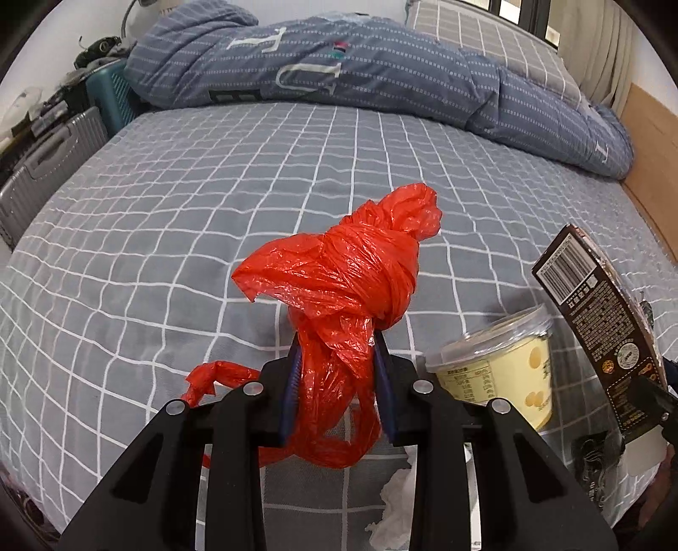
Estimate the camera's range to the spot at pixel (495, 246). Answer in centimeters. 25.3 centimeters.
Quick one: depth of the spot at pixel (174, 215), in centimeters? 25.5 centimeters.
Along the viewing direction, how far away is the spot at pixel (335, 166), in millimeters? 336 millimeters.
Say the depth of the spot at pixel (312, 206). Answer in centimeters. 27.2 centimeters.
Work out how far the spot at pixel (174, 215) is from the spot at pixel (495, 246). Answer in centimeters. 36.9 centimeters.
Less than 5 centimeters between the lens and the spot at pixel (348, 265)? Nope.
